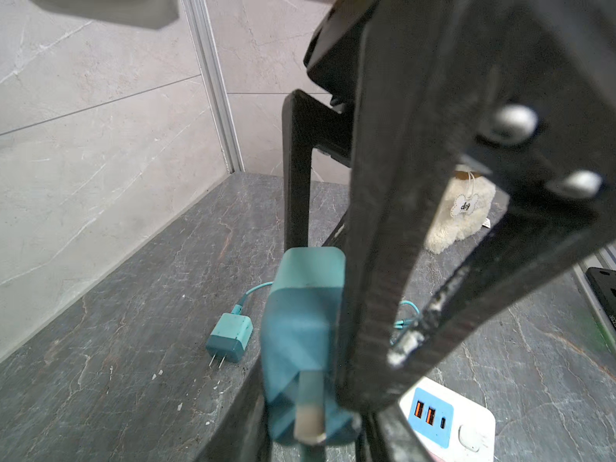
**How much jaw opening does the plug at <227, 342> require?**
4.6 cm

**The power strip or the teal charger at <307, 419>: which one is farther away from the camera?**
the power strip

**Estimate the distance that separates the power strip at <451, 424> and the plug at <227, 342>.**
24.0 cm

**I want to know how far the plug at <227, 342> is from the camera.**
30.5 cm

